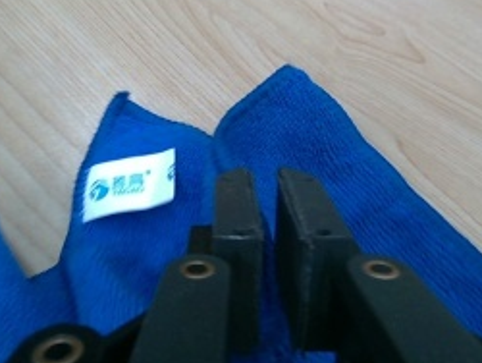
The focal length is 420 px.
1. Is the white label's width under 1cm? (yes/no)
No.
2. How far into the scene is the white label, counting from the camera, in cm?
14.1
